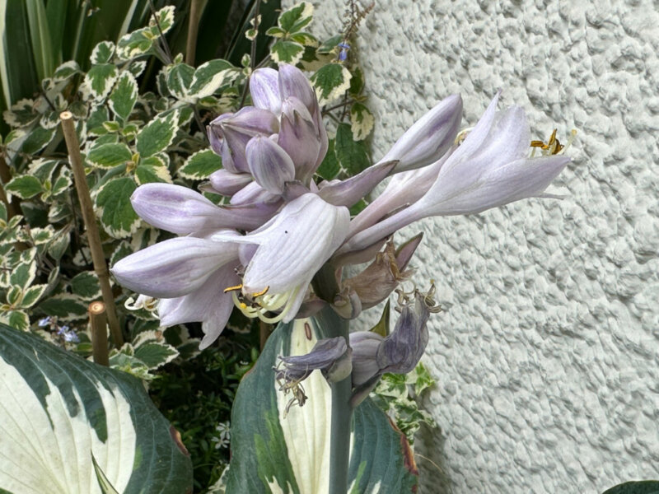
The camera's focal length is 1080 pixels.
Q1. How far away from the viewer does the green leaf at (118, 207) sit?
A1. It's 82.6 centimeters away.

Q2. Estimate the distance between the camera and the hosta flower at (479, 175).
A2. About 38.6 centimeters from the camera.

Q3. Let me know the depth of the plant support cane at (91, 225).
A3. I'd say 79.0 centimeters.

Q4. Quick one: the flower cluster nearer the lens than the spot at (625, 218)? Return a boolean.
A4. True

